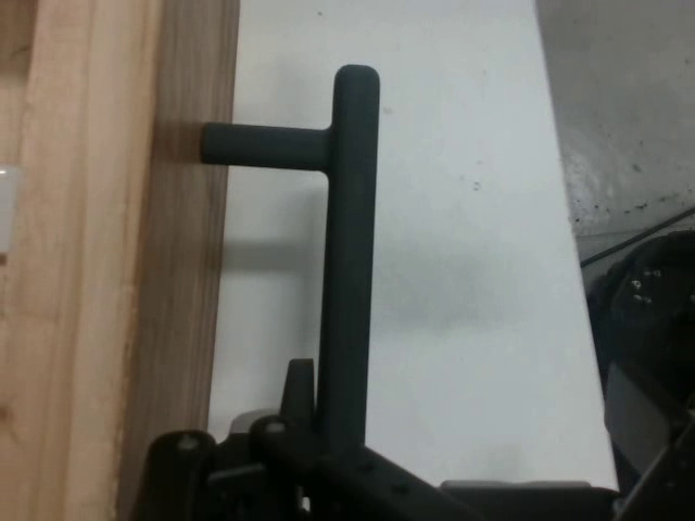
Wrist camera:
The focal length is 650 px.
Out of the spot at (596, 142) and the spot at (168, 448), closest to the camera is the spot at (168, 448).
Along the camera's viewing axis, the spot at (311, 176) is 28.1 centimetres out.
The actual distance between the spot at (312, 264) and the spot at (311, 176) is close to 3.8 centimetres.
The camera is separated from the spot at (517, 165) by 28.4 centimetres.
